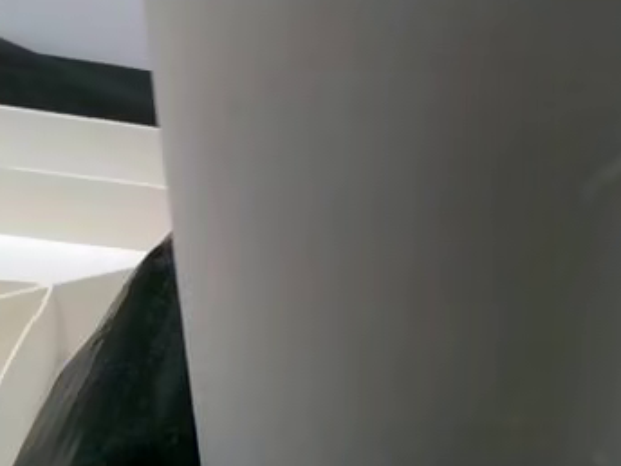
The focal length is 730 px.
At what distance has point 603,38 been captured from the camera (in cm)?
4.5

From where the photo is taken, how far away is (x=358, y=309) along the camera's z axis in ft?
0.183

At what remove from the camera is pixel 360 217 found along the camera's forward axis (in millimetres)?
53

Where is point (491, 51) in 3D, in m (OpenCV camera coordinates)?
(0.012, -0.011, 0.045)

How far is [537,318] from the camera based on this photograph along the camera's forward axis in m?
0.054

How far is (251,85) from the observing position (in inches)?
2.06

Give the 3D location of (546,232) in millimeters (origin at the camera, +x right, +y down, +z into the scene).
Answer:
(16, 0, 51)

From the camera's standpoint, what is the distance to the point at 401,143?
4.9cm

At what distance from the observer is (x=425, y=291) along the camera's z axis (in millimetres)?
54

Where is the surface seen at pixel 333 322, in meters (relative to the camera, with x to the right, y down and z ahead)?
(0.002, 0.007, 0.057)

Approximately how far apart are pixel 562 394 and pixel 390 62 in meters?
0.030

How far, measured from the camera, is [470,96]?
47 millimetres

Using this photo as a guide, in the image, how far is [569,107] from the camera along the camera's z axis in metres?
0.047

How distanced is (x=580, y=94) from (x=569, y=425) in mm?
28
